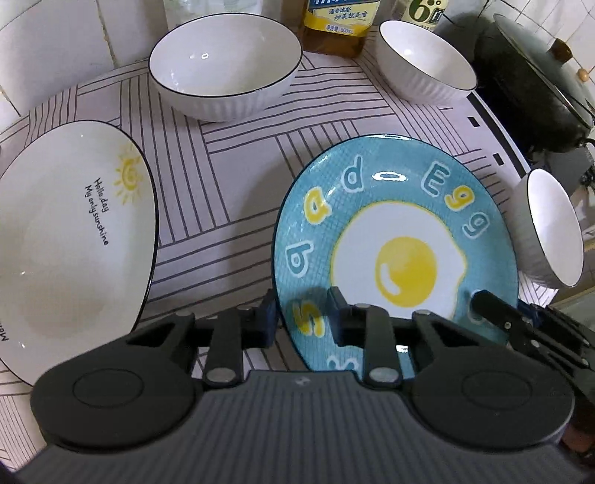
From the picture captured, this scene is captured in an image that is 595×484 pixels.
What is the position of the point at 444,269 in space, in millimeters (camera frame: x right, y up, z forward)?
(114, -29, 198)

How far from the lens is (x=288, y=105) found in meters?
0.235

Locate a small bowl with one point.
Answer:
(550,231)

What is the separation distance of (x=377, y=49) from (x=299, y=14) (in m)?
0.123

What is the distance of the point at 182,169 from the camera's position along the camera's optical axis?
7.83 inches

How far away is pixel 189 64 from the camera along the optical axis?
0.636 feet

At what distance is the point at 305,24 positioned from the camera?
23.8cm

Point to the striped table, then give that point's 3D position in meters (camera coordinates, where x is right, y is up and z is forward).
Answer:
(223,179), at (-0.058, 0.041, 0.202)

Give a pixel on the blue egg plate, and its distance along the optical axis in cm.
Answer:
[394, 238], 20.0 cm

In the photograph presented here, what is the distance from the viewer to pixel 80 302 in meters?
0.137

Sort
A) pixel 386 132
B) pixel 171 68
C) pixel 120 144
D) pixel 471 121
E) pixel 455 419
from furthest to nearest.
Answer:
1. pixel 471 121
2. pixel 386 132
3. pixel 171 68
4. pixel 120 144
5. pixel 455 419

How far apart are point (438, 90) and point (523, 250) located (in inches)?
6.56

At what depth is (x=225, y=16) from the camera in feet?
0.625

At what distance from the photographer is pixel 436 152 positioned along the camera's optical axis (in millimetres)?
202

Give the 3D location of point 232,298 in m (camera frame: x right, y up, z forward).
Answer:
(-0.045, -0.043, 0.175)

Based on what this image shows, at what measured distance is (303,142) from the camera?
0.733ft

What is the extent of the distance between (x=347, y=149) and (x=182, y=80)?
14.9 cm

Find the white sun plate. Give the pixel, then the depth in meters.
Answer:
(71, 231), 0.159 meters

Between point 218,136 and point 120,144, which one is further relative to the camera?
point 218,136

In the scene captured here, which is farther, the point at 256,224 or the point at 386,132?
the point at 386,132

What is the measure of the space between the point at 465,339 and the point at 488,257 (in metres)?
0.160
